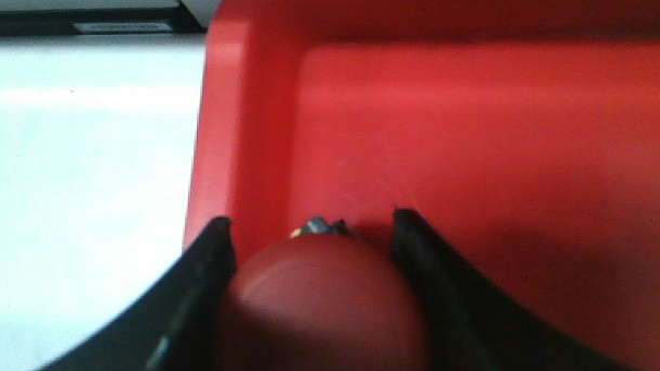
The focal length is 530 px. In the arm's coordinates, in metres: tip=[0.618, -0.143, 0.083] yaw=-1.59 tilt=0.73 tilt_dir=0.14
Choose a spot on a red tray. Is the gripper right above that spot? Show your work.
Red tray: pixel (492, 106)
Spot straight below the gripper: (322, 256)
Gap right in the image ≈ 0.050 m
Gap up in the image ≈ 0.052 m
Image right, in the arm's axes = (cos(yaw), sin(yaw)) = (cos(-1.59), sin(-1.59)) = (-0.019, -1.000)
Image up, in the arm's axes = (-sin(yaw), cos(yaw)) = (1.000, -0.019)
Move = gap right × image right + gap up × image up = 0.050 × (-0.019, -1.000) + 0.052 × (1.000, -0.019) = (0.051, -0.051) m
Goal = tip + move = (0.618, -0.143) + (0.051, -0.051) = (0.669, -0.194) m
Length of the move = √(0.051² + (-0.051)²) = 0.072 m
Lined up (within 0.02 m)? 0.072 ≥ 0.02, so no
